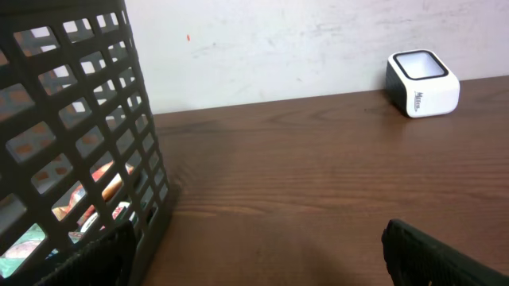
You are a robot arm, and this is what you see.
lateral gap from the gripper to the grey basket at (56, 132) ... left: 12 centimeters
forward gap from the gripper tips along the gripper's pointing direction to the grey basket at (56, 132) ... 7 centimeters
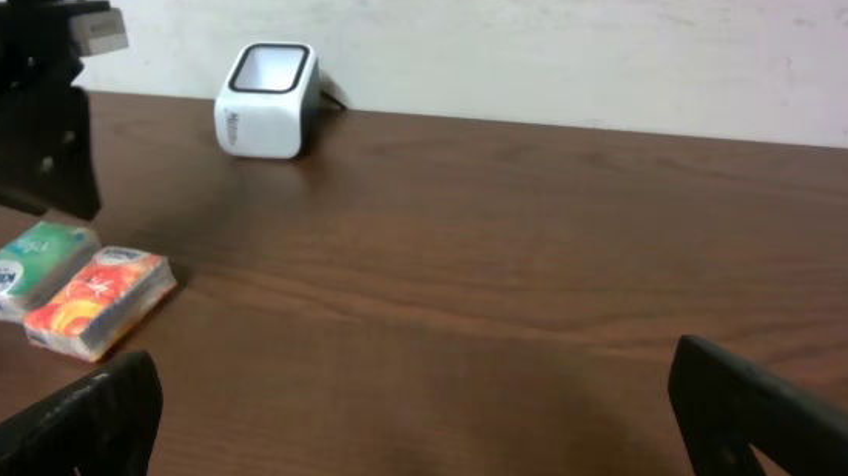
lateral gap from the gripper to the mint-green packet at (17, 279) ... left: 24 centimeters
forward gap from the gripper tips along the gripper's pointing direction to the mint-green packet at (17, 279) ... 19 centimeters
